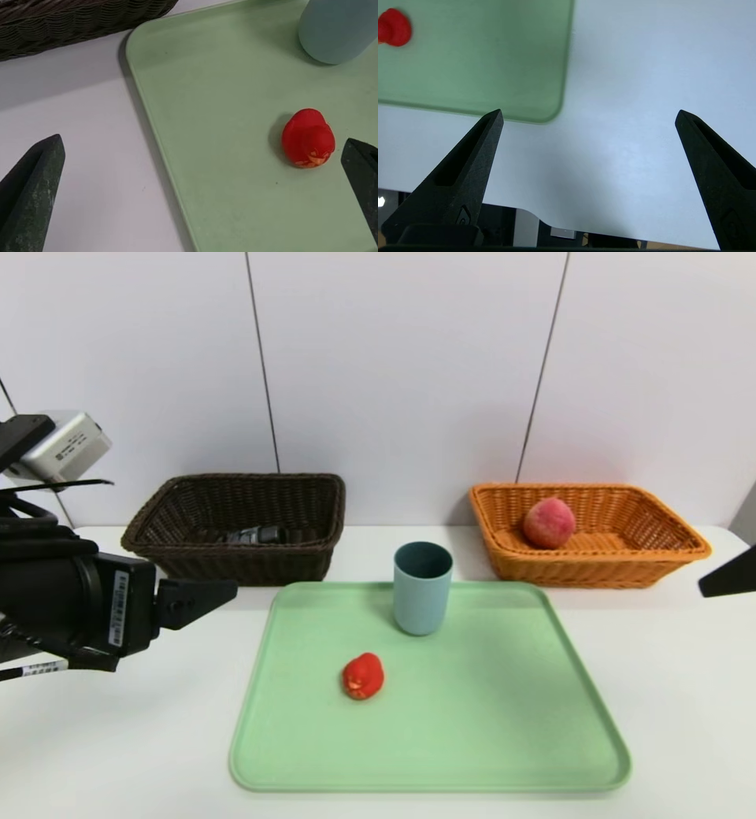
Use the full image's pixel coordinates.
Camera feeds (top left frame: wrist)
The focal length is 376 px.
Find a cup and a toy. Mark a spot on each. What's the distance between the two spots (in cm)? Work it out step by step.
Cup: pixel (362, 3), depth: about 28.0 cm
Toy: pixel (309, 138), depth: about 29.9 cm
Gap across the image: about 10.7 cm
Depth gap = 29.9 - 28.0 = 1.9 cm
Total distance = sqrt(gap across the image^2 + depth gap^2) = sqrt(10.7^2 + 1.9^2) = 10.9 cm
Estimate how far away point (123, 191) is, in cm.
31.3
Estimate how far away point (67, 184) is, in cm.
31.1
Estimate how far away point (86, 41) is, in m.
0.36
